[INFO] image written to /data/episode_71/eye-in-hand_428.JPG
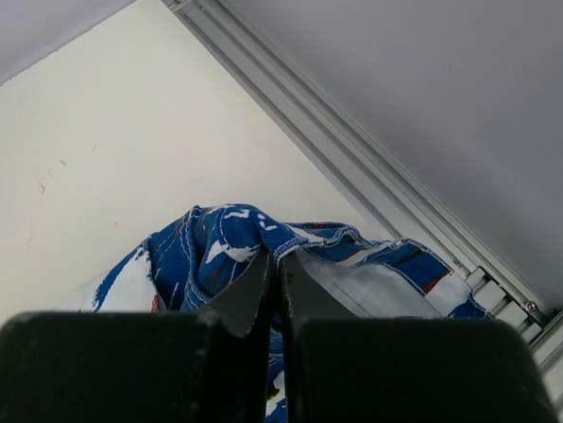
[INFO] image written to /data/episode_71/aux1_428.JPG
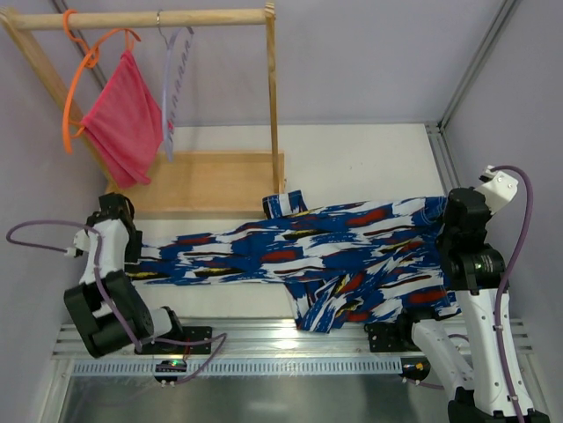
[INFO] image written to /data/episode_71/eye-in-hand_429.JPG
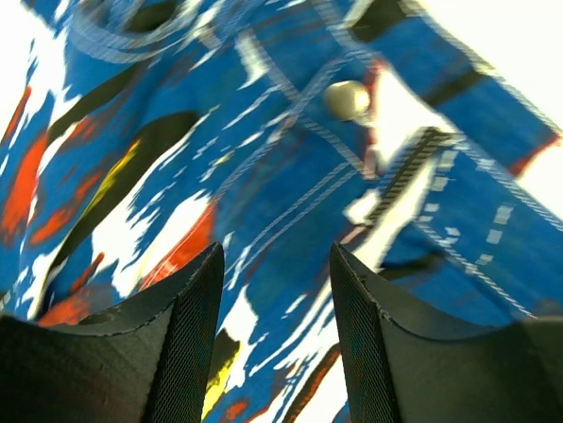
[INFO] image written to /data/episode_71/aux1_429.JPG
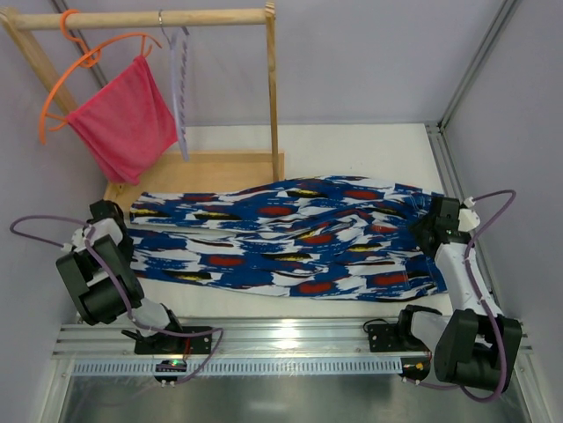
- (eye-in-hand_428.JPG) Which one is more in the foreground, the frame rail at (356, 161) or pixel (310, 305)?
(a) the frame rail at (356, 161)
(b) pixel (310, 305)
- b
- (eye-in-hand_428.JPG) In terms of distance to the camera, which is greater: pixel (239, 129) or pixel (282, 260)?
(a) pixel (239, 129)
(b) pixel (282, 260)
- a
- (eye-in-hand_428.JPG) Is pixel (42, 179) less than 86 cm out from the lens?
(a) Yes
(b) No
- a
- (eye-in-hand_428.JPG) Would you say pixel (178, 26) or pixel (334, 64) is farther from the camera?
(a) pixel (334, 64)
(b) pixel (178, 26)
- b
